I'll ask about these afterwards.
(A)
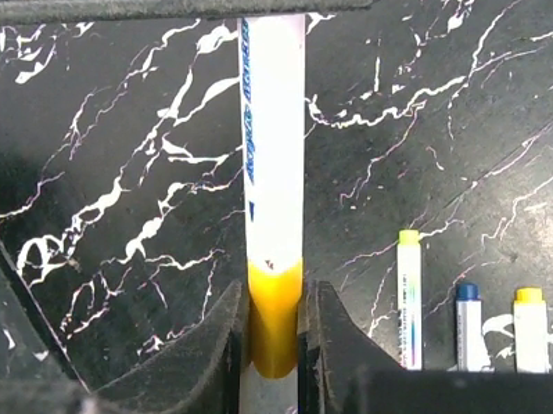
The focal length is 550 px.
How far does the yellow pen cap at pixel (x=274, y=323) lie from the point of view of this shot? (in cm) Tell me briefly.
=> 12.7 centimetres, roughly.
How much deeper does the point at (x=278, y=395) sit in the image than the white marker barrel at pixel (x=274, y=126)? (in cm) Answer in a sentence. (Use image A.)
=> It's 16.7 centimetres farther away.
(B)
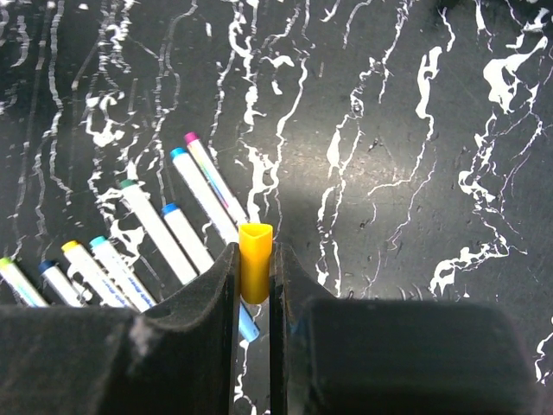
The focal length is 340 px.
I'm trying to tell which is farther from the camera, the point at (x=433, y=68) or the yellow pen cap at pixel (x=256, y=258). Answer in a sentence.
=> That's the point at (x=433, y=68).
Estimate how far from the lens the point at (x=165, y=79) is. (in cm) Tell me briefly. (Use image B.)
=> Close to 26.2 centimetres.
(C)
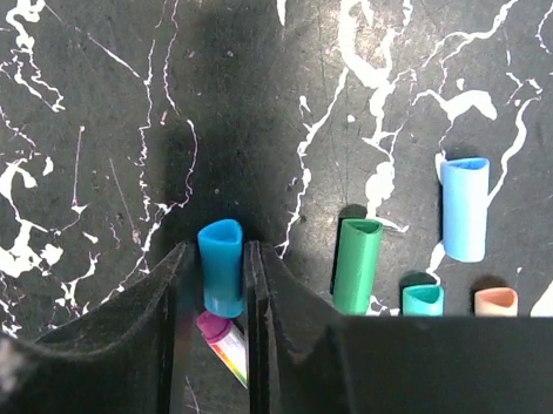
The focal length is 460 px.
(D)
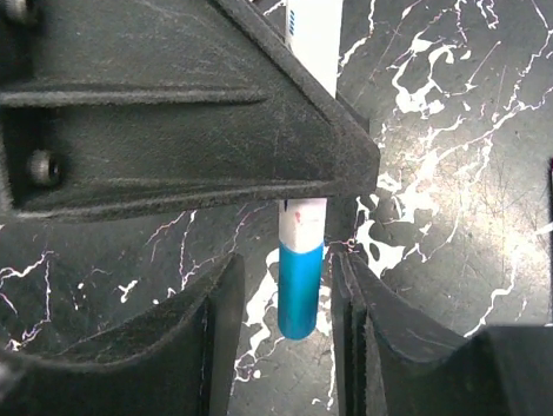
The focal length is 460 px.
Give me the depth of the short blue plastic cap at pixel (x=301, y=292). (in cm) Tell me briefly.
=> Roughly 13.8 centimetres.
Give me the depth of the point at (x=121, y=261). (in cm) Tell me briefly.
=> Depth: 28.1 centimetres.
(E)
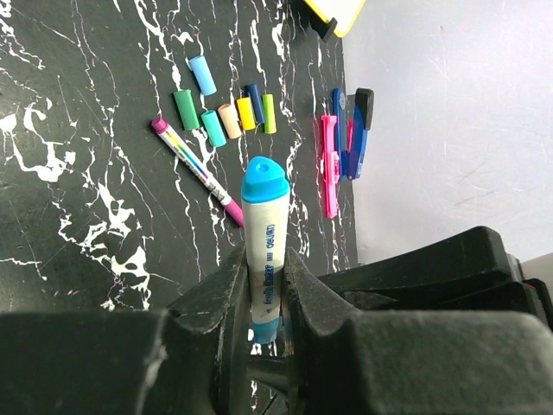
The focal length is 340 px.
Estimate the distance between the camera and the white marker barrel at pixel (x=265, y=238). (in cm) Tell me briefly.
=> 10.4 centimetres.
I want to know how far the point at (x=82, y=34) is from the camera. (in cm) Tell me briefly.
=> Maybe 20.0 centimetres.
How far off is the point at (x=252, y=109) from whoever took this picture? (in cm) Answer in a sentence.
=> It's about 33.5 centimetres away.
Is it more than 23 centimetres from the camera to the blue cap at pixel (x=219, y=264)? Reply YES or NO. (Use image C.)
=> NO
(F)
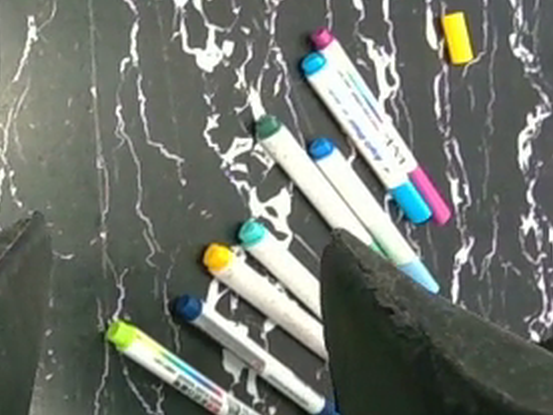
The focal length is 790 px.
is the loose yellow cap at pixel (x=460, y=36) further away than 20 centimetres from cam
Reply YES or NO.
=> YES
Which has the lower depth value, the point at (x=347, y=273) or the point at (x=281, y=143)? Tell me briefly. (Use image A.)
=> Should be the point at (x=281, y=143).
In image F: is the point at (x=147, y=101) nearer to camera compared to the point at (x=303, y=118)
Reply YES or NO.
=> YES
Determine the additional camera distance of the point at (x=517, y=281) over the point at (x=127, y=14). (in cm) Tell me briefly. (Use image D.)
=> 13.2 centimetres farther.
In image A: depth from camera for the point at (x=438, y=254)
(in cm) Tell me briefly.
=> Around 25.3 centimetres.
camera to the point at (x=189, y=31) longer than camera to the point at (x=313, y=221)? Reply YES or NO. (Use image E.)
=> NO
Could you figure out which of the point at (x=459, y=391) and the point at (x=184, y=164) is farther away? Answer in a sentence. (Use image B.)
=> I think the point at (x=184, y=164).
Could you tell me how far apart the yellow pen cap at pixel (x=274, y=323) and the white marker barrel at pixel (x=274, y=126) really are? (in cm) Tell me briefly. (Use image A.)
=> Looks like 4.7 centimetres.
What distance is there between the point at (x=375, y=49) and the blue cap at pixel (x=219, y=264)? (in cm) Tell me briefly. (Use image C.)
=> About 7.6 centimetres, straight-line.
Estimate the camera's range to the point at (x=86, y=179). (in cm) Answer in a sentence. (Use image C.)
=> It's about 14.1 centimetres away.
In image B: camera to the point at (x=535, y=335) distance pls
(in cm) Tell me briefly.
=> Roughly 25.2 centimetres from the viewpoint.
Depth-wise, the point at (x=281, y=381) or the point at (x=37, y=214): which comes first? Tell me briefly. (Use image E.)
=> Looks like the point at (x=281, y=381).
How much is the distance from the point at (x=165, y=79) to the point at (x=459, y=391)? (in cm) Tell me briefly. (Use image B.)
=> Around 28.0 centimetres, point to point.
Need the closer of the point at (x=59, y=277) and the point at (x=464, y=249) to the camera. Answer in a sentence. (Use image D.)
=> It looks like the point at (x=464, y=249) is nearer.
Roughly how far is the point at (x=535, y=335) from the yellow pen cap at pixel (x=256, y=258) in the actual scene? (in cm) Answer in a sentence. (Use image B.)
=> They're about 24.9 centimetres apart.
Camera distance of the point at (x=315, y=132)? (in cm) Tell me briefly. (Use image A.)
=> About 28.2 centimetres from the camera.
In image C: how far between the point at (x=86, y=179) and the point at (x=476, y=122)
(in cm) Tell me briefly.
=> Looks like 12.0 centimetres.
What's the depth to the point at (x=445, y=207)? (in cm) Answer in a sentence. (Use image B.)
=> It's about 25.2 centimetres away.
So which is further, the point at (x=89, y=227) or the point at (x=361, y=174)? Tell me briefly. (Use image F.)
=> Farther: the point at (x=361, y=174)
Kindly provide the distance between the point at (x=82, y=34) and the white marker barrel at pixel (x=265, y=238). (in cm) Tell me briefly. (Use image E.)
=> Approximately 18.6 centimetres.
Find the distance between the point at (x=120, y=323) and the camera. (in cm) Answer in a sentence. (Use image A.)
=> It's roughly 31.2 centimetres from the lens.
